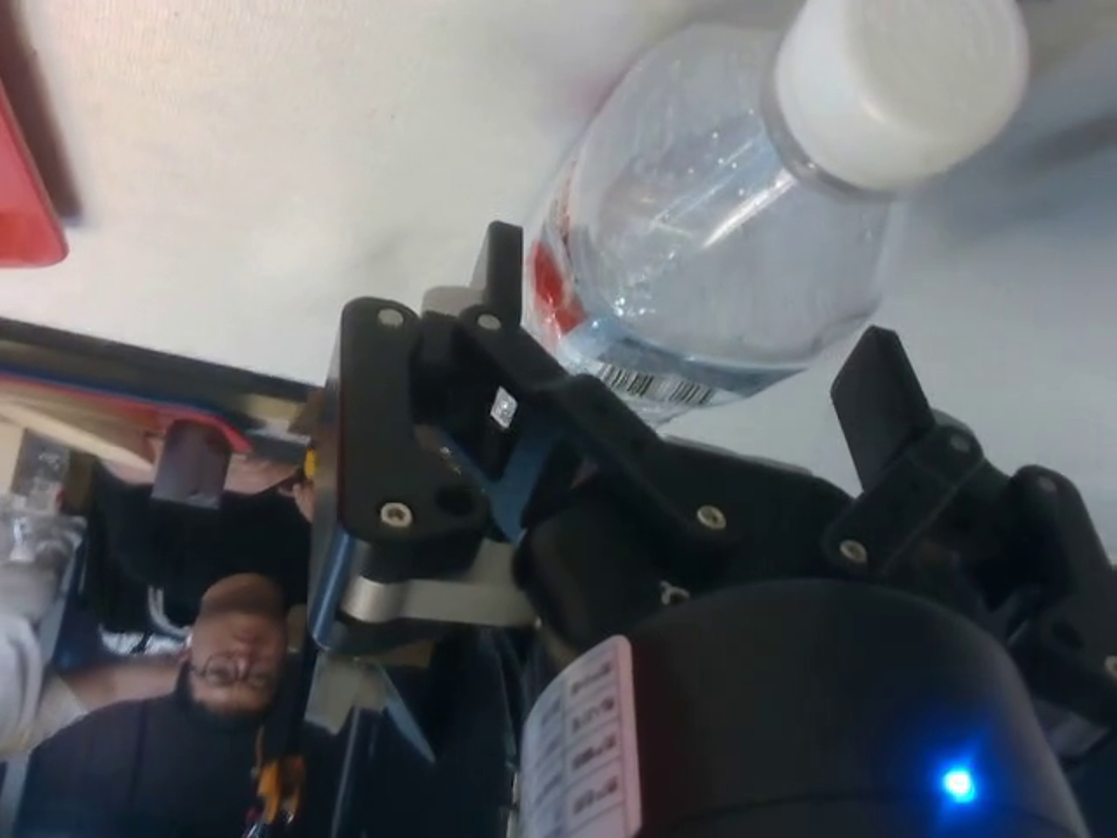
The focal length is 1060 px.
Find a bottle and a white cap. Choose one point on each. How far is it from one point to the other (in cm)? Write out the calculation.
Bottle: at (704, 254), depth ≈ 18.8 cm
White cap: at (894, 88), depth ≈ 14.4 cm
Difference across the image ≈ 2.4 cm
Depth difference = 18.8 − 14.4 = 4.4 cm
Straight-line distance = √(difference across the image² + depth difference²) = √(2.4² + 4.4²) = 5.0 cm
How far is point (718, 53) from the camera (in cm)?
18.7
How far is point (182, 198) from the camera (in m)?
0.360
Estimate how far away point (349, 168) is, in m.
0.310
